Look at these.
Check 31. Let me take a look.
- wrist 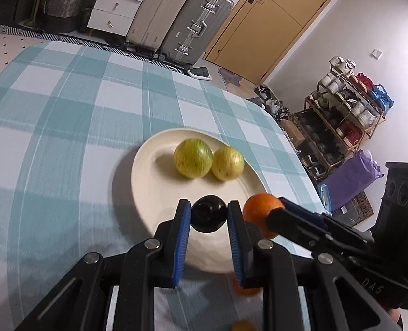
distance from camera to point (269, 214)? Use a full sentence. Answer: Point (269, 214) appears at a camera distance of 158 mm.
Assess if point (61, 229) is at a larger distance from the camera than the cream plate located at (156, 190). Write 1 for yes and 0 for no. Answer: 0
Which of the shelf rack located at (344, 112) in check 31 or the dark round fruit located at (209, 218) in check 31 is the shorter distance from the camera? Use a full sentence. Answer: In the comparison between the shelf rack located at (344, 112) in check 31 and the dark round fruit located at (209, 218) in check 31, the closer to the camera is the dark round fruit.
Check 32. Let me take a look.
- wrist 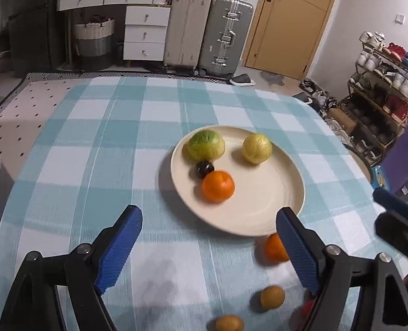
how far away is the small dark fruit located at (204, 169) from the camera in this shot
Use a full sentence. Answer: From the viewpoint of this photo, the small dark fruit located at (204, 169) is 267 mm away.
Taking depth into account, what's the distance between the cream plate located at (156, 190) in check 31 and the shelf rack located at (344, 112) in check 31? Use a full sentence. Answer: A straight line from the cream plate located at (156, 190) in check 31 to the shelf rack located at (344, 112) in check 31 would be 1797 mm long.
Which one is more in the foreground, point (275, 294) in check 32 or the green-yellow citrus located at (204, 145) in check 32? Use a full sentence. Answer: Comparing point (275, 294) in check 32 with the green-yellow citrus located at (204, 145) in check 32, the nearer to the camera is point (275, 294) in check 32.
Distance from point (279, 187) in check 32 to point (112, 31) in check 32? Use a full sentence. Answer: The vector from point (112, 31) in check 32 to point (279, 187) in check 32 has a length of 1754 mm.
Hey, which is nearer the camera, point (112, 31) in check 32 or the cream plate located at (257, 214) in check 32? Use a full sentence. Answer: Out of point (112, 31) in check 32 and the cream plate located at (257, 214) in check 32, closest to the camera is the cream plate located at (257, 214) in check 32.
